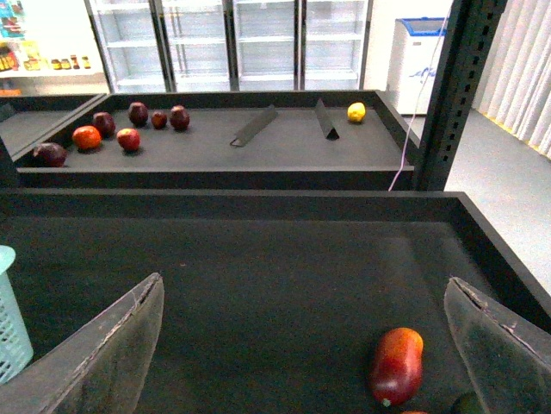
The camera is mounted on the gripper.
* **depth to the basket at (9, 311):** 45.4 cm
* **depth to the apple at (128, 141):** 113.7 cm
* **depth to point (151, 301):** 9.0 cm
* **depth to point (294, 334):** 55.9 cm
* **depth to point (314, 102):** 150.3 cm
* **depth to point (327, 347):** 53.7 cm
